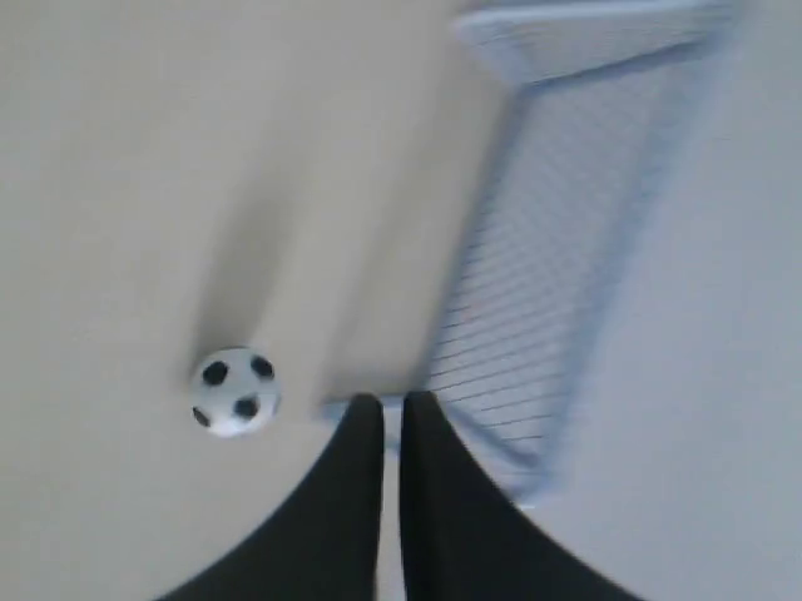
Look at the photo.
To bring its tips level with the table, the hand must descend 0.14 meters.
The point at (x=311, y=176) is 0.00 meters above the table.
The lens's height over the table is 0.21 meters.
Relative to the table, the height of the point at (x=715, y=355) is 0.15 meters.
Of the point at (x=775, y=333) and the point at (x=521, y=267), the point at (x=775, y=333) is higher.
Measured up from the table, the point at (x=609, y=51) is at 0.07 meters.
